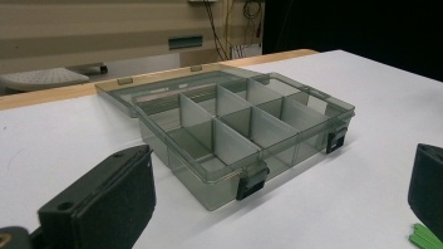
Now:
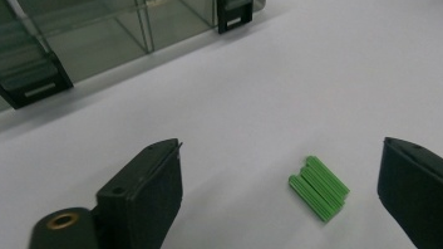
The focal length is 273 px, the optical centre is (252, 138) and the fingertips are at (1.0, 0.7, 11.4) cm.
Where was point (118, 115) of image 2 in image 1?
[290, 203]
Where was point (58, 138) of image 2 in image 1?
[265, 216]
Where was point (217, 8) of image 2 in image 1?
[328, 139]
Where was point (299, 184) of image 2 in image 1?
[417, 240]
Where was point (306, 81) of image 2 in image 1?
[390, 179]
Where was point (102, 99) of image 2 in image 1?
[277, 194]
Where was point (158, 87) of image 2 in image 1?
[305, 187]
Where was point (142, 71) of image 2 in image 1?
[291, 177]
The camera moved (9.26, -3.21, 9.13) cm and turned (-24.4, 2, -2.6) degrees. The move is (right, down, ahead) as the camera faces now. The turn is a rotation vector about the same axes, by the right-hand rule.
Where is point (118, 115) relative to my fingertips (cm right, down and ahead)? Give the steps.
In image 1: (290, 203)
Lens distortion: small
Without the rotation = (290, 203) rotated by (24.4, -2, 2.6) degrees = (280, 86)
Parallax in x = 280 - 118 = 162 px
Pixels from centre = 280 - 252 = 28 px
Depth = (focal length × move right - pixels from centre × move ahead) / parallax = (273 × 9.26 - 28 × 9.13) / 162 = (2527.98 - 255.64) / 162 = 2272.34 / 162 = 14.0 cm
Right of the camera = (x - centre x) × depth / focal length = (118 - 252) × 14.0 / 273 = -6.9 cm
Down from the camera = (y - centre y) × depth / focal length = (115 - 138) × 14.0 / 273 = -1.2 cm
From the fingertips = (right, down, depth) - fingertips = (-6.9, -1.2, 14.0) - (1.0, 0.7, 11.4) = (-7.9, -1.9, 2.6) cm
Between the fingers? no
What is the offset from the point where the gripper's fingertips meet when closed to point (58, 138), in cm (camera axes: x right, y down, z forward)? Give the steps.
In image 1: (265, 216)
Lens distortion: small
Without the rotation = (265, 216) rotated by (24.4, -2, 2.6) degrees = (254, 98)
Parallax in x = 254 - 58 = 196 px
Pixels from centre = 254 - 252 = 2 px
Depth = (focal length × move right - pixels from centre × move ahead) / parallax = (273 × 9.26 - 2 × 9.13) / 196 = (2527.98 - 18.26) / 196 = 2509.72 / 196 = 12.8 cm
Right of the camera = (x - centre x) × depth / focal length = (58 - 252) × 12.8 / 273 = -9.1 cm
Down from the camera = (y - centre y) × depth / focal length = (138 - 138) × 12.8 / 273 = 0.0 cm
From the fingertips = (right, down, depth) - fingertips = (-9.1, 0.0, 12.8) - (1.0, 0.7, 11.4) = (-10.1, -0.7, 1.4) cm
Between the fingers? no
